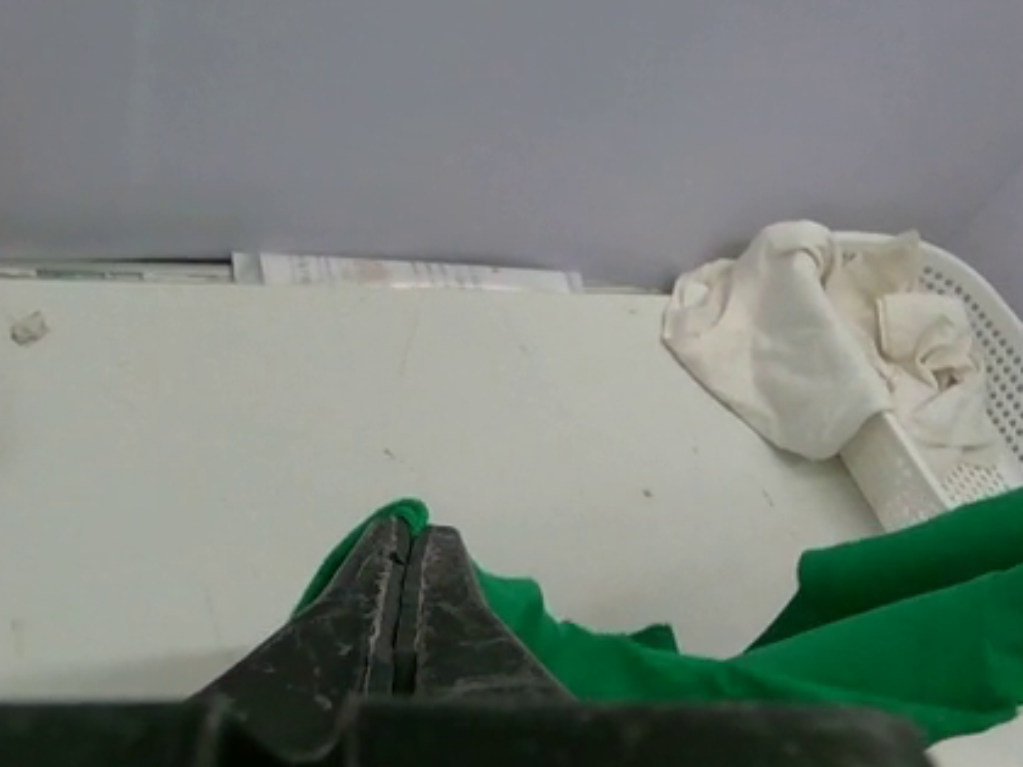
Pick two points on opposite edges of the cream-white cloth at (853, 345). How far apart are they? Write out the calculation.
Actual span: about 28.4 cm
Edge pixels: (663, 322), (977, 360)
Span in pixels = sqrt((977 - 663)^2 + (360 - 322)^2) = 316 px
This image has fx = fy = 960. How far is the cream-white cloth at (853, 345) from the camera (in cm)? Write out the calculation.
Depth = focal length * actual span / span in pixels = 960 * 28.4 / 316 = 86.3 cm
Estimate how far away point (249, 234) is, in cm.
77.9
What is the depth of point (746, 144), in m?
0.83
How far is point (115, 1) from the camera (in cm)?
59.5
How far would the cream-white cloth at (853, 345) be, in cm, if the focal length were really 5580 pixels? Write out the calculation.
Depth = focal length * actual span / span in pixels = 5580 * 28.4 / 316 = 501.5 cm
